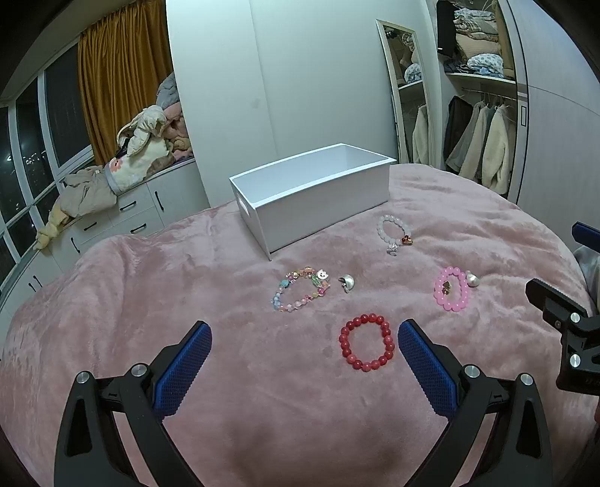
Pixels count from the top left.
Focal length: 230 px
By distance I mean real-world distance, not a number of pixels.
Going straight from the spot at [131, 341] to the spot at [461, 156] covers 2080mm.
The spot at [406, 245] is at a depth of 348mm.
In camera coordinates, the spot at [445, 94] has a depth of 1196mm.
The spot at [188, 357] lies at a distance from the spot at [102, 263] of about 498mm.
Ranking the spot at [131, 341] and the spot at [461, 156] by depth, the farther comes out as the spot at [461, 156].
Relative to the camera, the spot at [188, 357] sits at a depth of 80mm.
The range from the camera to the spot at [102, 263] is 375mm.
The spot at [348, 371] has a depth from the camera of 213mm.
